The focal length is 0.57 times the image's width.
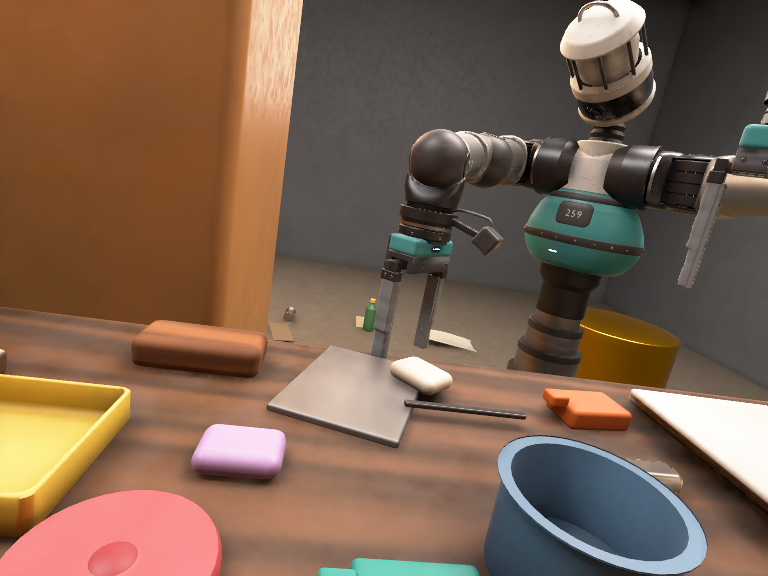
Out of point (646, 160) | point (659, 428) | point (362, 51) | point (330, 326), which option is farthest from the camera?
point (362, 51)

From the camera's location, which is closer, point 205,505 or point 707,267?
point 205,505

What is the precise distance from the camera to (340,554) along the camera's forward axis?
0.853 feet

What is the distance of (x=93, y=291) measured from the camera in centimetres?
69.7

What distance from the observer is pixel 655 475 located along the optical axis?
35.9 cm

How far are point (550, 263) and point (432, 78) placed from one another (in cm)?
414.1

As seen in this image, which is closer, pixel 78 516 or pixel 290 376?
pixel 78 516

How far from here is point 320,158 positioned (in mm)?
4643

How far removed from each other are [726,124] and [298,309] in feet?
13.049

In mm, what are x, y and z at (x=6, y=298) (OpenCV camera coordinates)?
(-576, 16, 689)

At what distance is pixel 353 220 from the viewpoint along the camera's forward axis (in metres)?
4.837

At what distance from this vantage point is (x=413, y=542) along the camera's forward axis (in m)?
0.278

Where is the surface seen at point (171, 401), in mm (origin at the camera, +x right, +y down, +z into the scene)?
(-179, 96, 381)

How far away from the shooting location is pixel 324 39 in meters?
4.360

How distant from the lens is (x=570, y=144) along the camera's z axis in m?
0.907

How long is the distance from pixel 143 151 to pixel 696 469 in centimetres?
77.0

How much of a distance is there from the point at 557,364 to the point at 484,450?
2.098ft

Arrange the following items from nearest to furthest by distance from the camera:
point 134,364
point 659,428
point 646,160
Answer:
point 134,364, point 659,428, point 646,160

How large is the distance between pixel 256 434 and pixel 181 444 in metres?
0.056

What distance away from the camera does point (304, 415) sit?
38.4 cm

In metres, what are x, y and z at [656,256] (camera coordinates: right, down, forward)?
(2.739, -0.317, 4.537)

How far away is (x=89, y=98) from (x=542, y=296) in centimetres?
88.1
